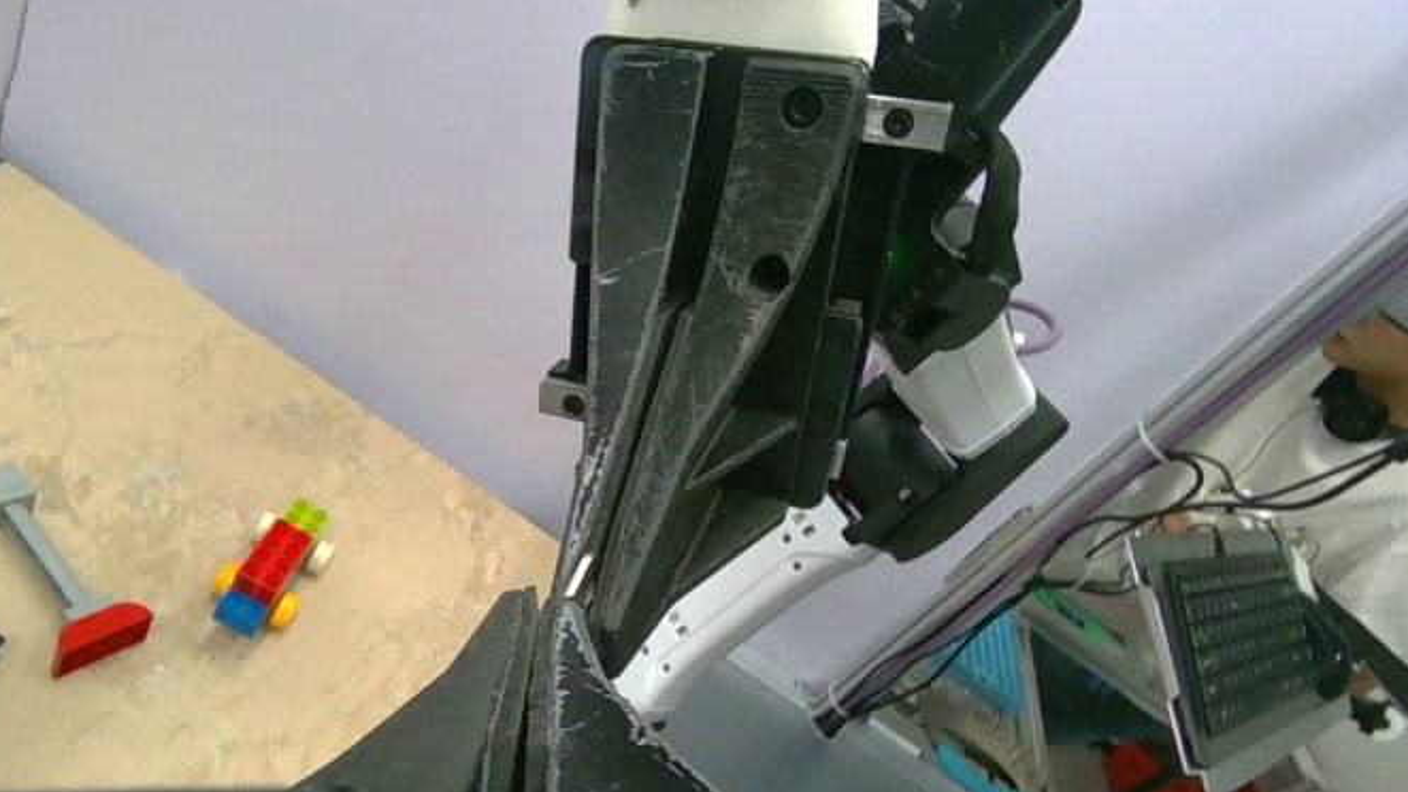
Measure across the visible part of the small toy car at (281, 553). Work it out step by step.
Physical span ≈ 11.7 cm
Endpoints: (234, 632), (312, 504)
Span in the image = √((312 - 234)² + (632 - 504)²) = 150 px
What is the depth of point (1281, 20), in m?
0.59
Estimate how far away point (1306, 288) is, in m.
0.64
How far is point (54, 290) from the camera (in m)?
0.82
